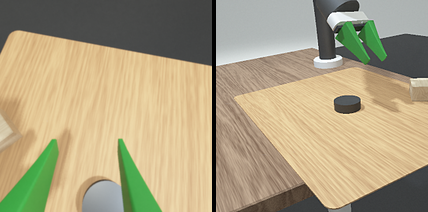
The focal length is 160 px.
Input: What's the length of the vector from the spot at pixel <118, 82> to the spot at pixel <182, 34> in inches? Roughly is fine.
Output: 62
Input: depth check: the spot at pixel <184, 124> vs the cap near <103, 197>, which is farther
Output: spot at pixel <184, 124>
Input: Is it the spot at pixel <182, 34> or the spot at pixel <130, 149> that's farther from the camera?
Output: spot at pixel <182, 34>
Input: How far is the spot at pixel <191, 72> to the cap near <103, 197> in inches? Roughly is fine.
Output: 9
